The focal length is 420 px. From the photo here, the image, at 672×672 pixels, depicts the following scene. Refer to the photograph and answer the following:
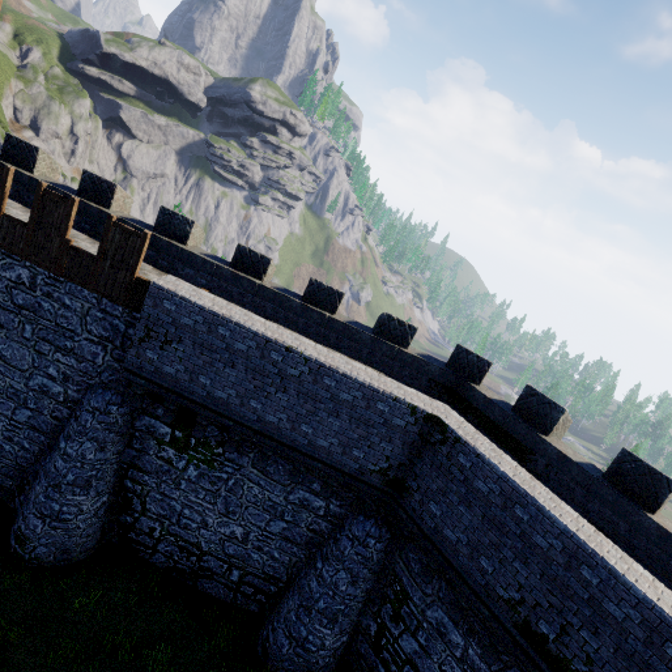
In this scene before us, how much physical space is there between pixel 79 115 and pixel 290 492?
84.8 meters

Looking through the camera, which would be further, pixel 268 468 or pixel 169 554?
pixel 169 554

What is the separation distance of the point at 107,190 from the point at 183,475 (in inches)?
395

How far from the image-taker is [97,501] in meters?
12.5

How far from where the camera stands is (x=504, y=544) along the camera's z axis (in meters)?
9.29

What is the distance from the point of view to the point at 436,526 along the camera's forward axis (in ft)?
34.5

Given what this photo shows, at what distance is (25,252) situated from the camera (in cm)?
1137

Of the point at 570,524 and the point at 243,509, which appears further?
the point at 243,509

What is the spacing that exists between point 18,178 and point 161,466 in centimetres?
1121

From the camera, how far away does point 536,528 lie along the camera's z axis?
29.0 feet

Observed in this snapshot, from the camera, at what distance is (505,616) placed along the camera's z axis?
9.14 meters

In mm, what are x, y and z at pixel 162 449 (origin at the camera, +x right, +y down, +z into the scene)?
(-5106, 3330, 12686)

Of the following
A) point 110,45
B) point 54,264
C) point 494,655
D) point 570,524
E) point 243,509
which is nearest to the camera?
point 570,524

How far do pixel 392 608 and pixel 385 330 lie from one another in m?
8.19

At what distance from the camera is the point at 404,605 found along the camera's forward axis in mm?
11528

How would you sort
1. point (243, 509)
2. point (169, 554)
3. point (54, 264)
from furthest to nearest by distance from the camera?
point (169, 554) → point (243, 509) → point (54, 264)

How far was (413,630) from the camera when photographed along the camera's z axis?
443 inches

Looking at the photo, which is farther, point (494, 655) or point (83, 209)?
point (83, 209)

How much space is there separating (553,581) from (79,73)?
101 meters

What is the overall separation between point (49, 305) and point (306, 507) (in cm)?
934

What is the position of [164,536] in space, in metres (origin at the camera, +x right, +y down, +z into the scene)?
(-5.36, 6.26, 13.57)

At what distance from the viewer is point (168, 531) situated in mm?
13494

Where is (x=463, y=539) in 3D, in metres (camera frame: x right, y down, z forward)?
(2.99, 4.71, 9.97)
